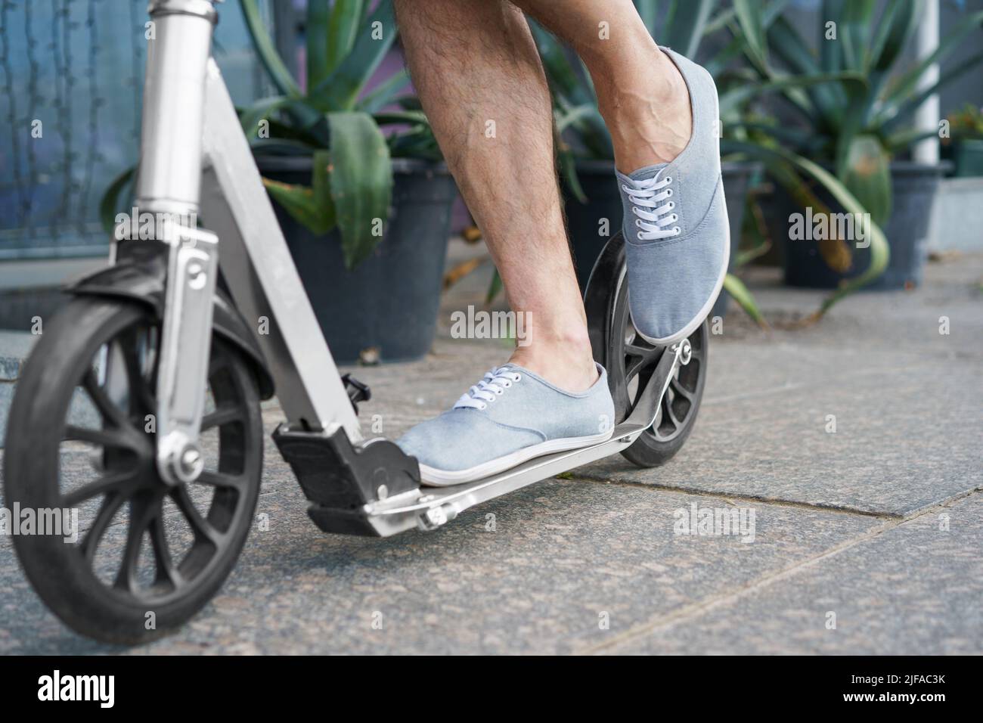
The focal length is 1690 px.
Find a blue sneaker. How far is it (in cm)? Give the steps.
Location: (679, 225)
Edges: (662, 343), (697, 66)
Size in pixels = sqrt((697 - 662)**2 + (343 - 66)**2) = 279 px
Actual size ~ 26.7 cm
Distance = focal length * actual size / size in pixels = 1690 * 26.7 / 279 = 161.7 cm
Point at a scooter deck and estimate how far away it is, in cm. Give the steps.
Location: (523, 474)
Edges: (376, 533), (688, 359)
Size in pixels = sqrt((688 - 376)**2 + (533 - 359)**2) = 357 px
Actual size ~ 32.3 cm
Distance = focal length * actual size / size in pixels = 1690 * 32.3 / 357 = 152.9 cm
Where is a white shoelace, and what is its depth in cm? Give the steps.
Location: (488, 388)
Edges: (455, 408), (517, 372)
Size in pixels = sqrt((517 - 455)**2 + (408 - 372)**2) = 72 px
Actual size ~ 6.7 cm
Distance = focal length * actual size / size in pixels = 1690 * 6.7 / 72 = 157.3 cm
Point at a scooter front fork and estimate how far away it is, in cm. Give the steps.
Location: (184, 350)
Edges: (176, 484), (193, 228)
Size in pixels = sqrt((193 - 176)**2 + (484 - 228)**2) = 257 px
Actual size ~ 19.4 cm
Distance = focal length * actual size / size in pixels = 1690 * 19.4 / 257 = 127.6 cm
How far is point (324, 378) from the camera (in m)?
1.417
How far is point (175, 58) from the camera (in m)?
1.288
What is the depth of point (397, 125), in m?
2.591
